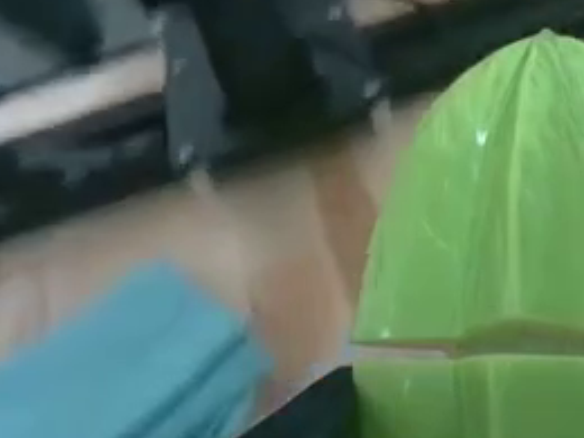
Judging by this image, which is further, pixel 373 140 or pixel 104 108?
pixel 104 108

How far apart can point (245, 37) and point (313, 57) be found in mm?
43

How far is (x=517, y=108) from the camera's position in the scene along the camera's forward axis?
8.9 cm

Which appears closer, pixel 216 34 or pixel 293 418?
pixel 293 418

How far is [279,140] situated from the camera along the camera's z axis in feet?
1.352

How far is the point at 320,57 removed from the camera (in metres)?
0.427

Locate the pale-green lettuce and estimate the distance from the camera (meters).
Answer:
[544,317], 0.079 meters

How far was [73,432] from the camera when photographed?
0.305 metres

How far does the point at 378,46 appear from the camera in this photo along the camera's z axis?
45.9 cm

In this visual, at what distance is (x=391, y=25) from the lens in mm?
469

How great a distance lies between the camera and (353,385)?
96mm

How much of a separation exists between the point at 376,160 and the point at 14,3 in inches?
10.26

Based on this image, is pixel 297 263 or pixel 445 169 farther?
pixel 297 263

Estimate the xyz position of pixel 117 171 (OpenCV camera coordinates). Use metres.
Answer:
(-0.093, -0.025, 0.439)

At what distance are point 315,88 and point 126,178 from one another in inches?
4.63

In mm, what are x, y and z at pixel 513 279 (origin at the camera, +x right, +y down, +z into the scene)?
(25, 7, 81)

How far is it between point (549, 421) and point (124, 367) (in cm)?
26.7

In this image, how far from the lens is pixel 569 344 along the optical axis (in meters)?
0.080
